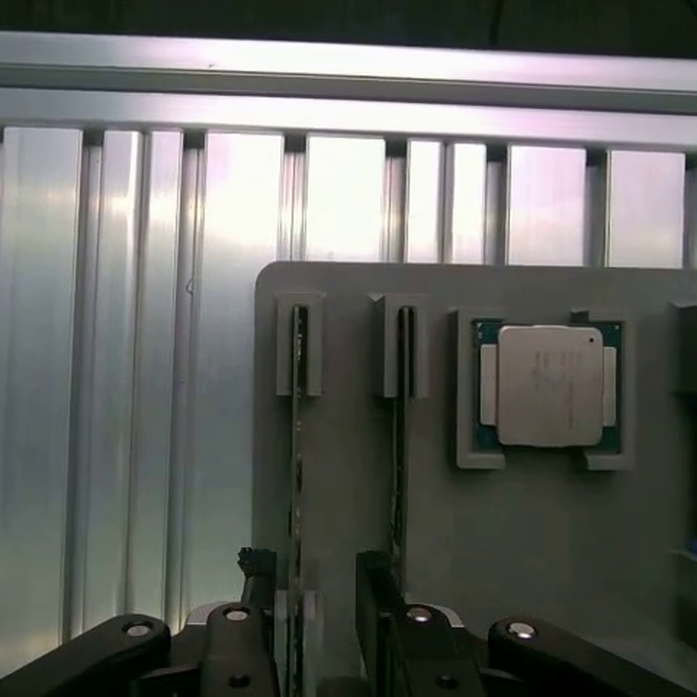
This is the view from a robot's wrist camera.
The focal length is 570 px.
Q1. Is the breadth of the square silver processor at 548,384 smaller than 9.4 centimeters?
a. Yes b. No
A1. a. Yes

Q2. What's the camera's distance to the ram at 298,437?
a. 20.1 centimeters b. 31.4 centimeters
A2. a. 20.1 centimeters

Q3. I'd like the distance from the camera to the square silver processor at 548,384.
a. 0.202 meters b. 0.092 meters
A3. a. 0.202 meters

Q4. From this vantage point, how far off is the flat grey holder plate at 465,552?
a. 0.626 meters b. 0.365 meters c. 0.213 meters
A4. c. 0.213 meters

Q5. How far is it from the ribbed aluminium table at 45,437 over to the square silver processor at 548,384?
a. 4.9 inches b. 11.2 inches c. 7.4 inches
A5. c. 7.4 inches

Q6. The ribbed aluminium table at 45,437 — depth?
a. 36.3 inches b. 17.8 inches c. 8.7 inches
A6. c. 8.7 inches

